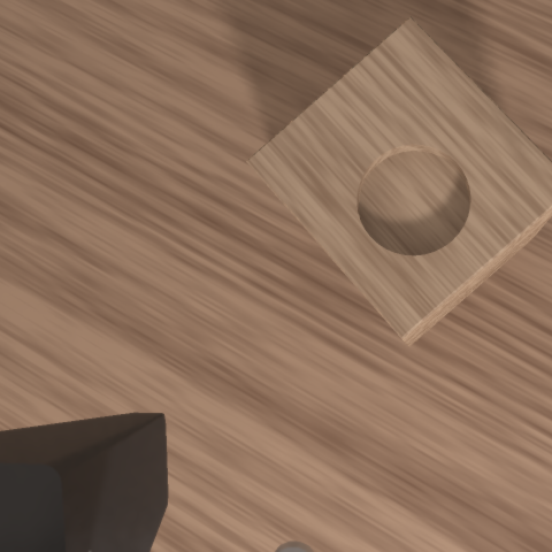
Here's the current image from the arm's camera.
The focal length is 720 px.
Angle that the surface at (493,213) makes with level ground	0°
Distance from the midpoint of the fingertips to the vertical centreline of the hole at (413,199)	6 cm
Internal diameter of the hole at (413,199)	3 cm
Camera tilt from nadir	14°
